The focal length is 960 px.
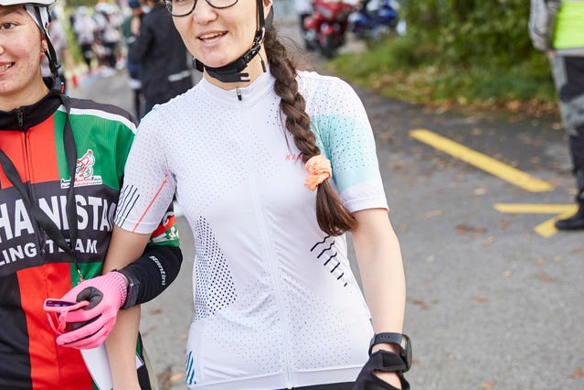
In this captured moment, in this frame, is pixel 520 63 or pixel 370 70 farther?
pixel 370 70

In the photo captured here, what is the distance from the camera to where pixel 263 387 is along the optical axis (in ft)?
7.79

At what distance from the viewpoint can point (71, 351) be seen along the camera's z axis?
2.50 m

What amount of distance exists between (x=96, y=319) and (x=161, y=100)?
23.8 ft

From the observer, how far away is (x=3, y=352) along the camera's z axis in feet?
8.25

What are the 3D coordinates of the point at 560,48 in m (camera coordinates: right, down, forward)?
(1.99, -1.08, 7.02)

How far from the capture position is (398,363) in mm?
2123

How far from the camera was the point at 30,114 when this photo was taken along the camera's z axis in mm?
2618

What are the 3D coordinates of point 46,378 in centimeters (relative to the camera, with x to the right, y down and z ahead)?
(-63, 47, 250)

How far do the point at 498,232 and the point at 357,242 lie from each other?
5133 millimetres

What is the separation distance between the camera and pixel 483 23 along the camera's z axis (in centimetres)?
1436

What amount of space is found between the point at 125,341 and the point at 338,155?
73 cm

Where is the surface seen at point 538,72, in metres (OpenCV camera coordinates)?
(3.39, -1.68, 13.08)

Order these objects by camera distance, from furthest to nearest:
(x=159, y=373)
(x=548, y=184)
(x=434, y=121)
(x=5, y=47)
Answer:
1. (x=434, y=121)
2. (x=548, y=184)
3. (x=159, y=373)
4. (x=5, y=47)

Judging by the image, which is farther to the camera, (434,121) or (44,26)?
(434,121)

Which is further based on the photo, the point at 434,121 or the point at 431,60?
the point at 431,60

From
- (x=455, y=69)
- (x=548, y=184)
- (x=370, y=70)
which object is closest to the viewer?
(x=548, y=184)

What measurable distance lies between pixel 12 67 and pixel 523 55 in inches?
492

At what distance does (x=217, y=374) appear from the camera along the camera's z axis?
2.41 metres

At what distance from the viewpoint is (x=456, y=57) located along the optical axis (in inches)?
608

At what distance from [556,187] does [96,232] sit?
21.4 feet

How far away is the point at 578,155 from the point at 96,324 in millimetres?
5453

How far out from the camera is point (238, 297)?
7.90 ft
